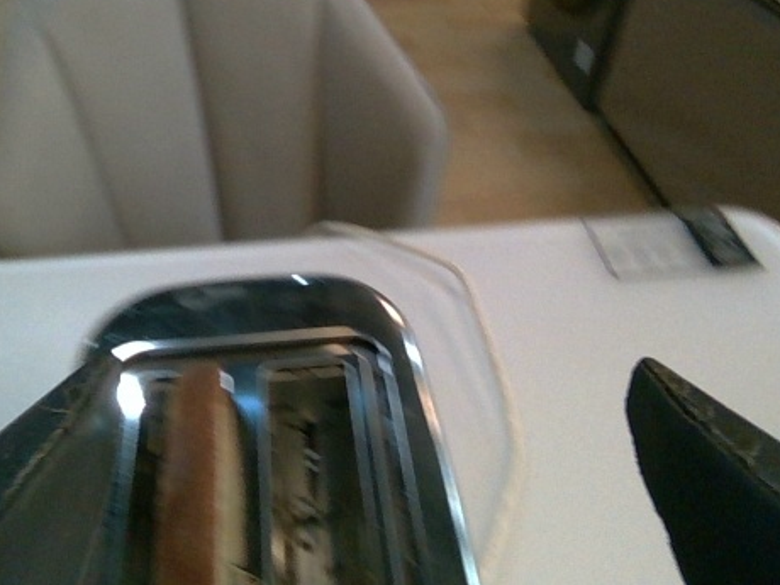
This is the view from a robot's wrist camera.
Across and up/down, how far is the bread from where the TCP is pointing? Left 4.4 cm, then down 12.0 cm
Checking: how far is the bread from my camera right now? 20.8 cm
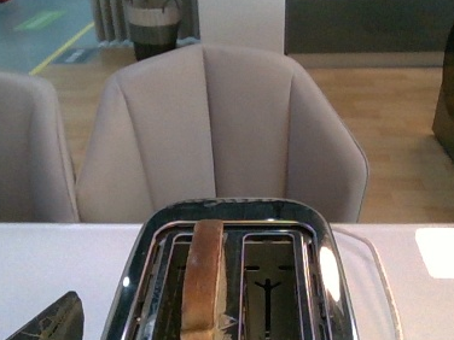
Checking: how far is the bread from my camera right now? 26.7 cm
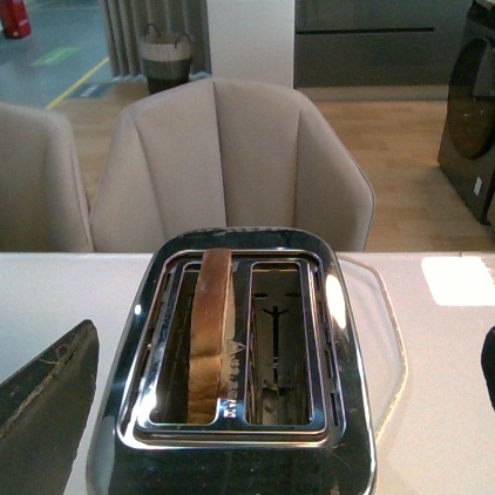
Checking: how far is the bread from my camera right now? 27.0 cm
